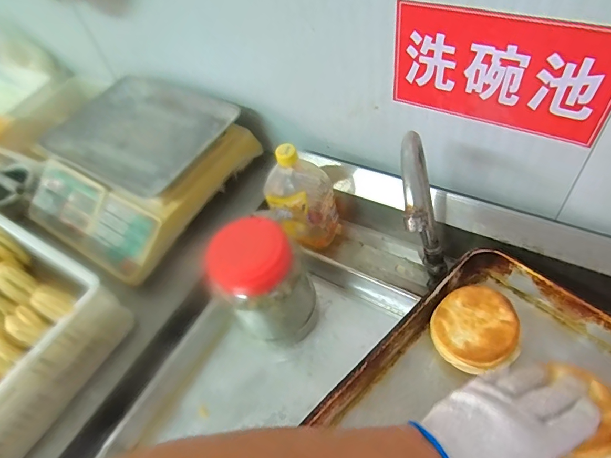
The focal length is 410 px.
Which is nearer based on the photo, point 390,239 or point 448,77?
point 448,77

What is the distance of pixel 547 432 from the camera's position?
1.154ft

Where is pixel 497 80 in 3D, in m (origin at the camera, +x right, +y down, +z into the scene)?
(0.233, -0.180, 0.495)

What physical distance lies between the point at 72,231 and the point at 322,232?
487 millimetres

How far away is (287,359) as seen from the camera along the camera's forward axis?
616 millimetres

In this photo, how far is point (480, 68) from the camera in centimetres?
49.5

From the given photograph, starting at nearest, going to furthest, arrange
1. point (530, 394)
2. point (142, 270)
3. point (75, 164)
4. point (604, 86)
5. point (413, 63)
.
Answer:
point (530, 394), point (604, 86), point (413, 63), point (142, 270), point (75, 164)

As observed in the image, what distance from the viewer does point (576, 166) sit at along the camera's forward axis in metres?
0.519

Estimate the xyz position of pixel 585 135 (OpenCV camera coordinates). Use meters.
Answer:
(0.334, -0.112, 0.484)

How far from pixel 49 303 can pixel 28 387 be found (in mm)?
119

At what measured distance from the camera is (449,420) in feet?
1.161

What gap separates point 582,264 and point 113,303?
26.18 inches

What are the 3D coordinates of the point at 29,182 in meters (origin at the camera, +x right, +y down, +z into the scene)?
(-0.592, -0.100, 0.889)

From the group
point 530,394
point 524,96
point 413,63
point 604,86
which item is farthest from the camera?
point 413,63

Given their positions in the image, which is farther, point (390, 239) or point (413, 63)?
point (390, 239)

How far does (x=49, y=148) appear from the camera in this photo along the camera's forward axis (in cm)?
88.2

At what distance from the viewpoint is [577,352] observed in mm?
518

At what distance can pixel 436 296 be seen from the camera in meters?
0.548

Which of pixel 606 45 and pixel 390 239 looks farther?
pixel 390 239

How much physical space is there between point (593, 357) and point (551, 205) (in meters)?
0.209

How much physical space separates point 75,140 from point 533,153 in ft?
2.770

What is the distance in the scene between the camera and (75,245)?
2.589 feet

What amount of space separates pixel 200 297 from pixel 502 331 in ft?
1.534
